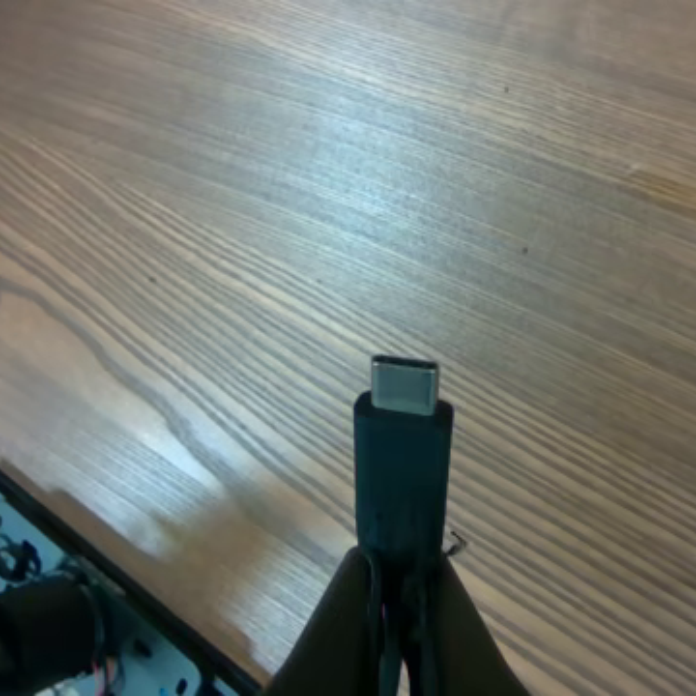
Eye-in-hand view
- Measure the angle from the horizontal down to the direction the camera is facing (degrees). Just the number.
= 65
